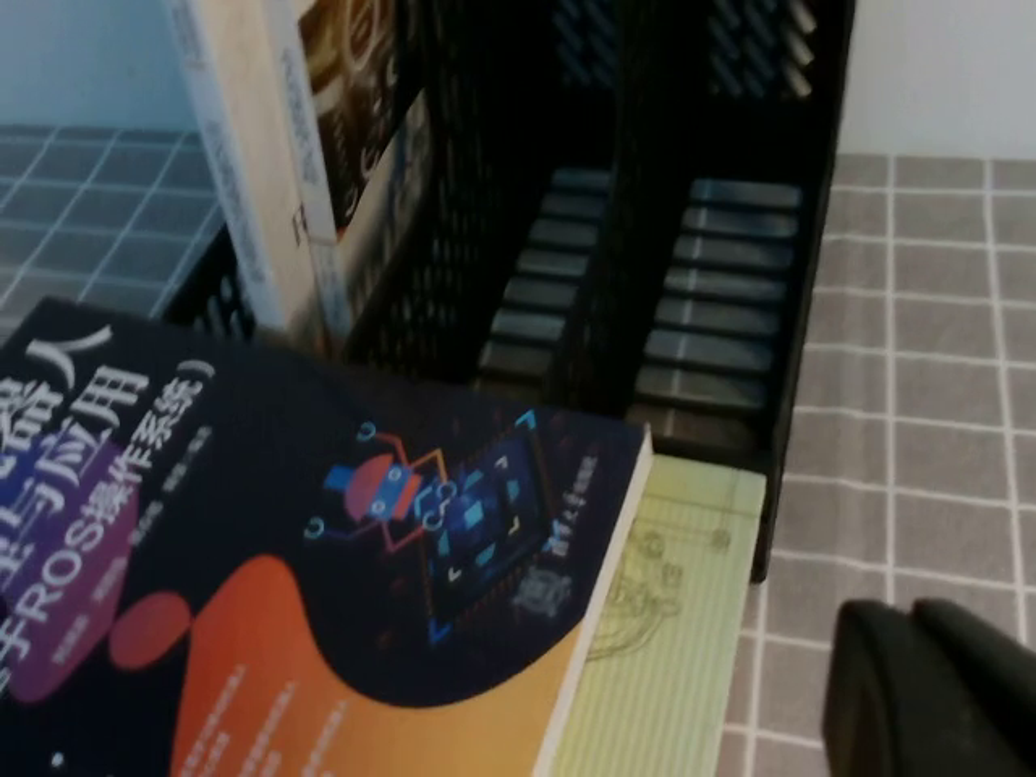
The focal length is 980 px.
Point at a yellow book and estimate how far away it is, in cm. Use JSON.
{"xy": [649, 708], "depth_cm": 27.9}
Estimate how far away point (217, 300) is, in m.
0.43
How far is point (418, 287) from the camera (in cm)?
43.9
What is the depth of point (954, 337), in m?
0.48
